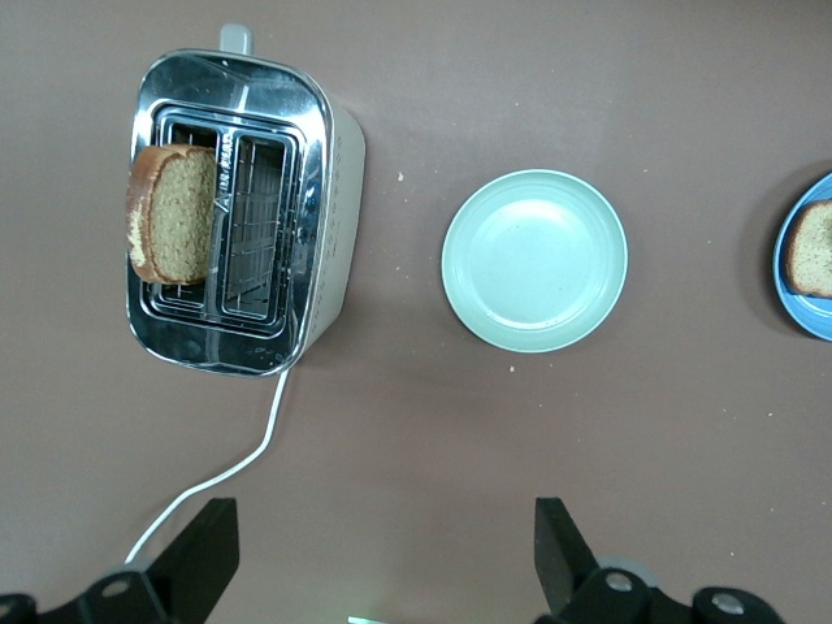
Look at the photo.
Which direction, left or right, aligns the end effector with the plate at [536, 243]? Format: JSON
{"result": "right"}

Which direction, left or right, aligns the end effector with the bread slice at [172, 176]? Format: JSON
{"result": "left"}

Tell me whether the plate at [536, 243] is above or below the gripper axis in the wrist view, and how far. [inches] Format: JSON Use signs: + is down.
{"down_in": -4.3}

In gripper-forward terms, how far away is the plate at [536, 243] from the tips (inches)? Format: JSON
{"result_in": 15.8}

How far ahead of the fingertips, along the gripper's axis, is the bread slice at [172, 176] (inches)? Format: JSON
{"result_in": 8.1}

